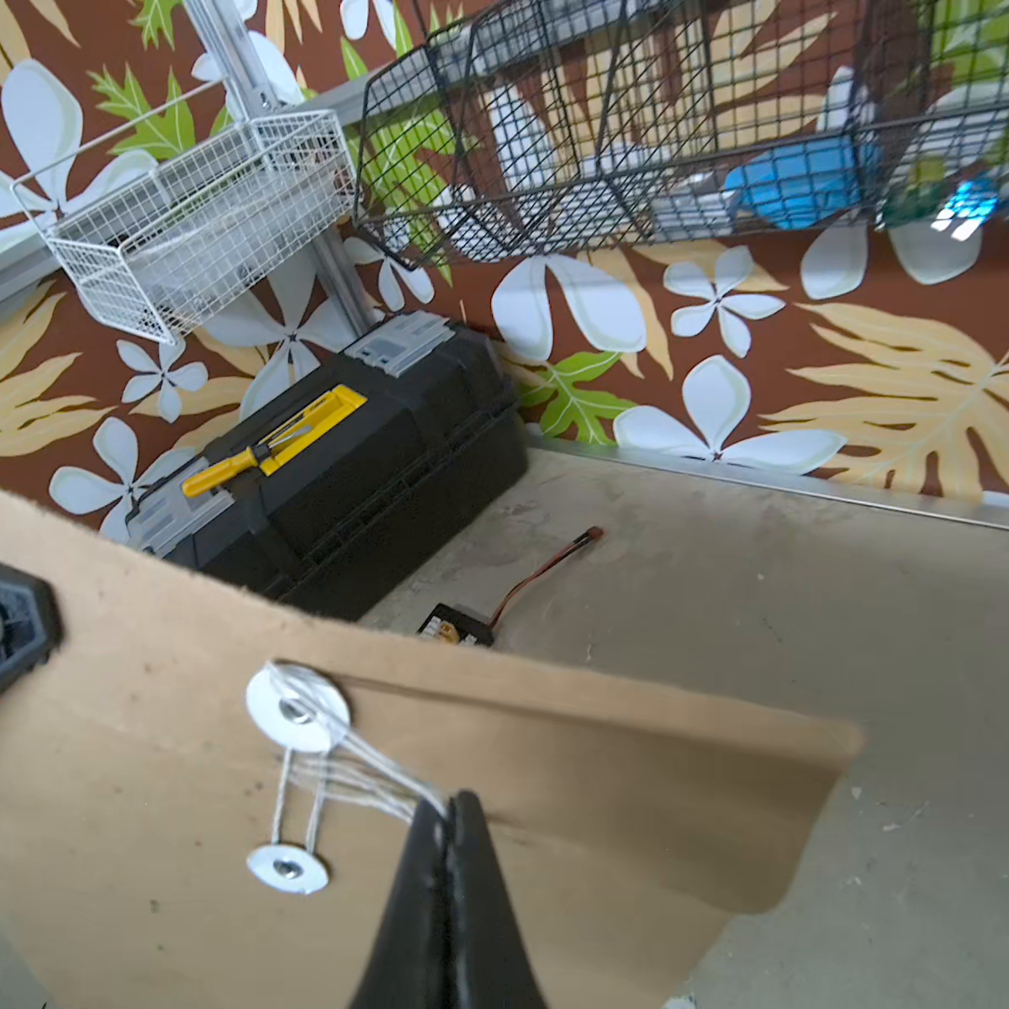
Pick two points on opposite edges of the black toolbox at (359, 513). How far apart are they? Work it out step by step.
Actual size ≈ 23.5 cm
Opposite edges: (278, 395), (404, 578)
Size in pixels = √((404 − 278)² + (578 − 395)²) = 222 px
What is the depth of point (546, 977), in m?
0.145
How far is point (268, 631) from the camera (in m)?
0.122
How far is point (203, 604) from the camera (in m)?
0.126
